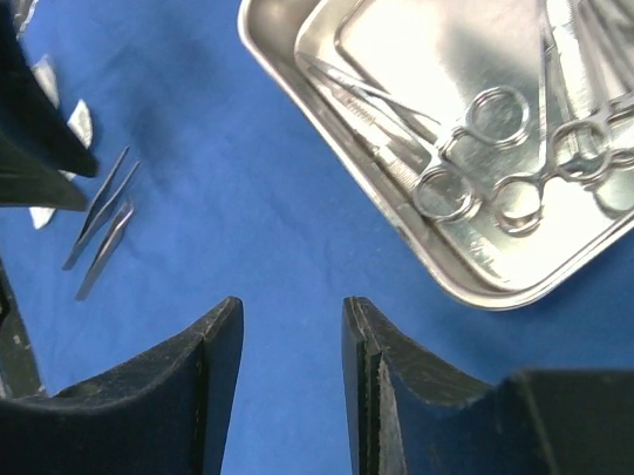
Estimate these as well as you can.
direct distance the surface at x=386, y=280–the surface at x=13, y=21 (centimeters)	26
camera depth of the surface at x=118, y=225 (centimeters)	39
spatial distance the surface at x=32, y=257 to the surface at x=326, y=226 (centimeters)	36
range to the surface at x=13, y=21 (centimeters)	27
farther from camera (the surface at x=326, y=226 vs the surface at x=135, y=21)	surface at x=135, y=21
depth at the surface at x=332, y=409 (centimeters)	25
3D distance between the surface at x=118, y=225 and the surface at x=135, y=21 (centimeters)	19
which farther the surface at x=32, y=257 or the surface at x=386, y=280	surface at x=32, y=257
